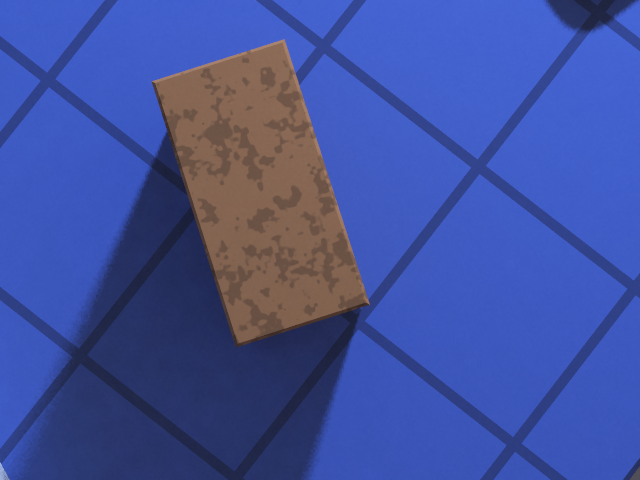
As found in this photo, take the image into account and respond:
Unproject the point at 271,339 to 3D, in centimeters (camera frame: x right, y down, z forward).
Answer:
(-1.4, 2.8, 39.4)

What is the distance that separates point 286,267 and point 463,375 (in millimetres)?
81

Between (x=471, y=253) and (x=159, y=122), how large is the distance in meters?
0.097

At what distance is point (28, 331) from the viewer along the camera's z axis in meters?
0.394

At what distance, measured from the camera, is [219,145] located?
339mm

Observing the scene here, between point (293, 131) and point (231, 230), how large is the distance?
0.094 feet

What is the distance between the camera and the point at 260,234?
338mm

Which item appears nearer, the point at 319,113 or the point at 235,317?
the point at 235,317

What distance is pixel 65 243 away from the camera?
39.5 centimetres

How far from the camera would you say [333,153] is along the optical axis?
39.6 cm

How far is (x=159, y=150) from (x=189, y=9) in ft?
0.137

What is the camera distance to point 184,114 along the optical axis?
34.0 cm

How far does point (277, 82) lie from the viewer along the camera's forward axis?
34.0cm

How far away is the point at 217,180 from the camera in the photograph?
339 mm

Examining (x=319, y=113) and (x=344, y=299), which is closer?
(x=344, y=299)

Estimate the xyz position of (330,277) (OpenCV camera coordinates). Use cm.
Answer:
(0.3, 0.9, 33.8)

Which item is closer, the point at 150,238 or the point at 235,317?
the point at 235,317

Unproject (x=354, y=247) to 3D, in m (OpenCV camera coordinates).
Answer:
(0.010, 0.002, 0.395)

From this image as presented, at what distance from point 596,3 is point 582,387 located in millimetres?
111

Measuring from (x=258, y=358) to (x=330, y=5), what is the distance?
0.104 meters

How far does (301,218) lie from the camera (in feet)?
1.110
